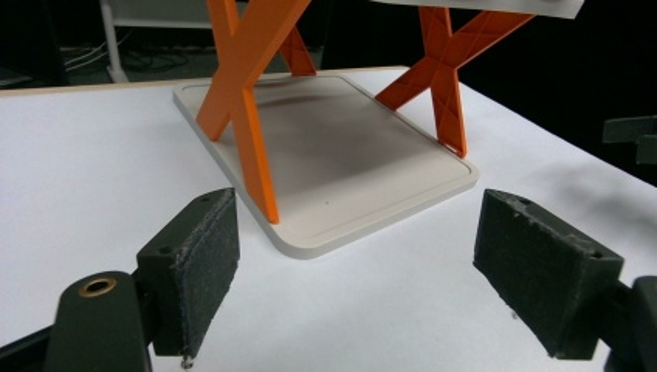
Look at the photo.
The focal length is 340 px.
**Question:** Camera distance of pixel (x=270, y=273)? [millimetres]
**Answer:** about 217 millimetres

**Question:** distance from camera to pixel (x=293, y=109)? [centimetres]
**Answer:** about 38 centimetres

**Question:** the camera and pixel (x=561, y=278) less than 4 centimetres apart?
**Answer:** no

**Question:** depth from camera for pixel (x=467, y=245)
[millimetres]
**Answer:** about 277 millimetres

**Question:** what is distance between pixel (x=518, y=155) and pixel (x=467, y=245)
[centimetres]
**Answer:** about 22 centimetres

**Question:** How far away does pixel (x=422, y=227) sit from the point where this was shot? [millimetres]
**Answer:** about 284 millimetres

